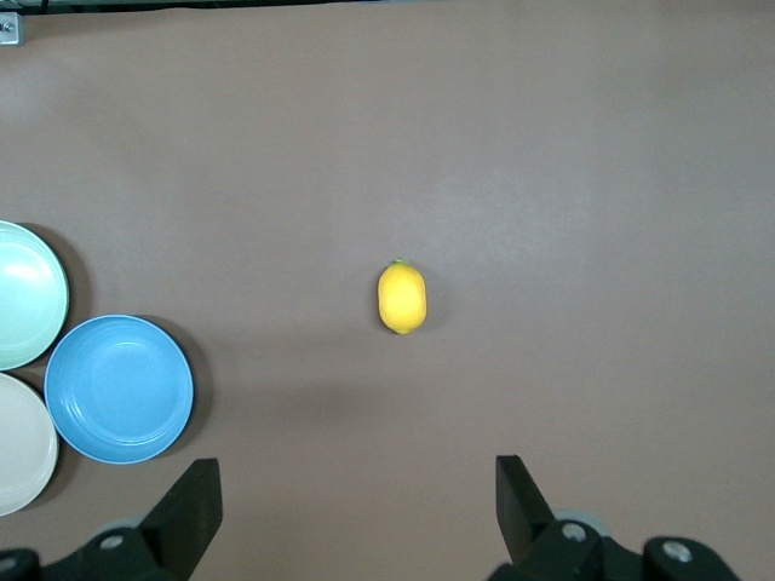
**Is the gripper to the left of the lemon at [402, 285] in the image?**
yep

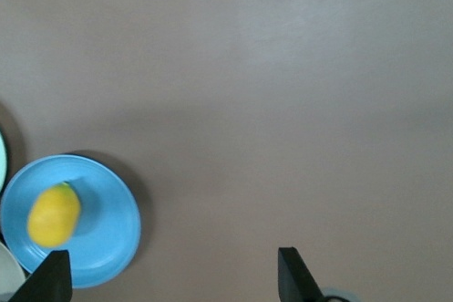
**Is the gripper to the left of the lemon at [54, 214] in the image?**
nope

